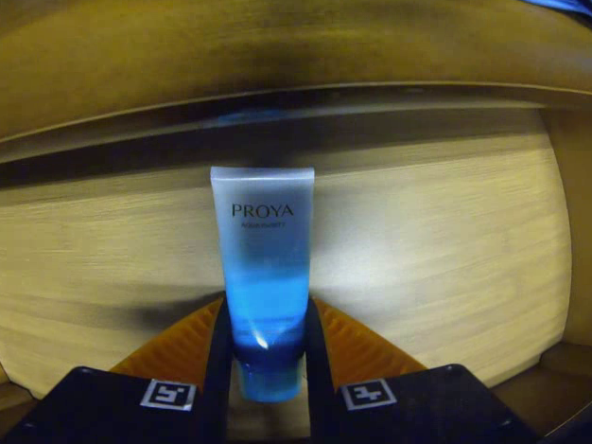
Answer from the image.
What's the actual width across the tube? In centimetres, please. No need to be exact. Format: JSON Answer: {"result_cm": 3}
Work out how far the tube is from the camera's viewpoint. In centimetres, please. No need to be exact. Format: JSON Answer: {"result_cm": 11}
